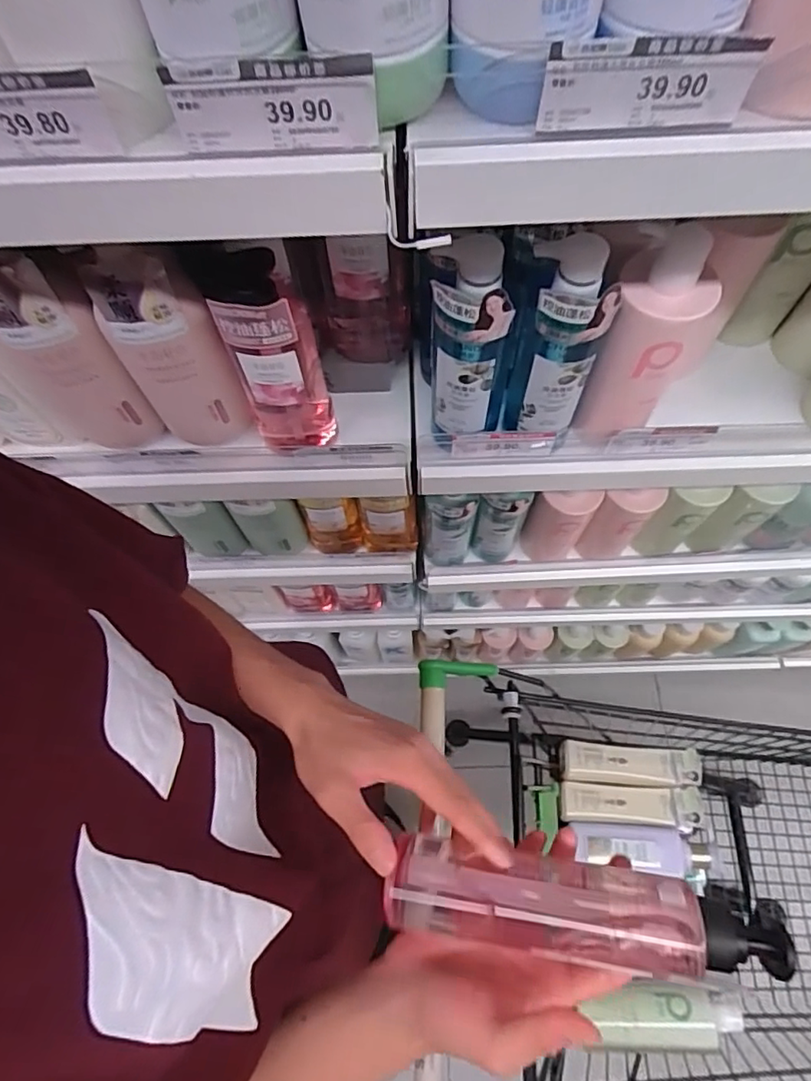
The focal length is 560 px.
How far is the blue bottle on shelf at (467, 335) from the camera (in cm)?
48.8
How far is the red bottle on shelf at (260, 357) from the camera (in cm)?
51.6
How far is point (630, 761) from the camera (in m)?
0.95
